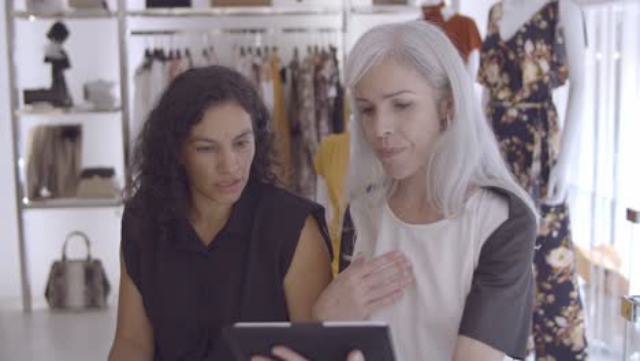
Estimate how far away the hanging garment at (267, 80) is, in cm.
482.8
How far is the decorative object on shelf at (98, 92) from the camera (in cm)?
490.2
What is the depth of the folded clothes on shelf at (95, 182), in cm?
490.2
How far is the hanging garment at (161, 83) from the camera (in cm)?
478.1
